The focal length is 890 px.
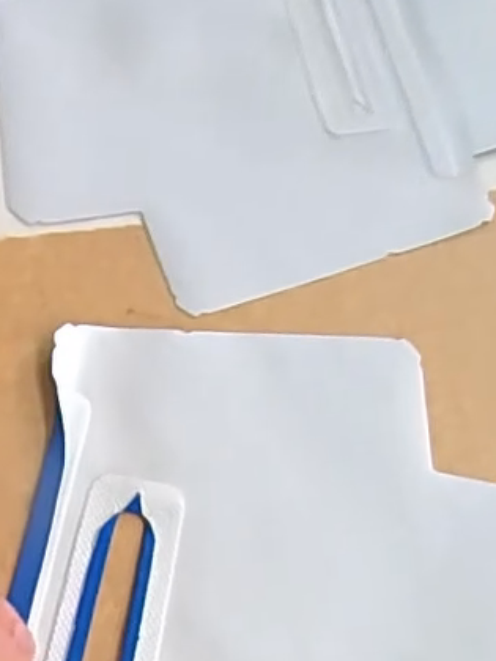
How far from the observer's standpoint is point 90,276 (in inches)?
11.97

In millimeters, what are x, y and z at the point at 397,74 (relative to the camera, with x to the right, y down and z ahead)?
(60, -102, 354)

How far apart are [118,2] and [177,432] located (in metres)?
0.185

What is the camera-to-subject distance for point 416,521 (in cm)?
27.7

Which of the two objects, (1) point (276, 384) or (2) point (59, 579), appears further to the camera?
(1) point (276, 384)

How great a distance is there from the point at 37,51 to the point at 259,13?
9.2 centimetres

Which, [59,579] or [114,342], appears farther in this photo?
[114,342]

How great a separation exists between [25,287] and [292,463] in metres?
0.107

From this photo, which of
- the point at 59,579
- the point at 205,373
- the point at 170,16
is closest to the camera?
the point at 59,579

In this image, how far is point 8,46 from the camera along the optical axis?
343mm

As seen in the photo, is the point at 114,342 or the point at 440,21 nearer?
the point at 114,342

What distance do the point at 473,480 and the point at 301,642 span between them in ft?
0.244

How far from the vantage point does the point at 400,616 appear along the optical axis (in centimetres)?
26.5

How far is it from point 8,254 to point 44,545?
10.1 cm

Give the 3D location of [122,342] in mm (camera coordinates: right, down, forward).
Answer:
(-42, 4, 295)

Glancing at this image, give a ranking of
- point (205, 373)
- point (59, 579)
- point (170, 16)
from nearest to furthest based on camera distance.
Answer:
point (59, 579), point (205, 373), point (170, 16)

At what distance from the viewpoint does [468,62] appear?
1.170ft

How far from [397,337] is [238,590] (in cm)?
10.0

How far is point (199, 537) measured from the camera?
27.1 cm

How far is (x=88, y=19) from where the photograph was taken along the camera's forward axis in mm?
353

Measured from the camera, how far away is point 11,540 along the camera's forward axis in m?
0.267

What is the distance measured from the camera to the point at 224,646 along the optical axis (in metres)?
0.260

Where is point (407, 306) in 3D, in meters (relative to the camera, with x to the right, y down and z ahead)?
(0.055, -0.009, 0.311)
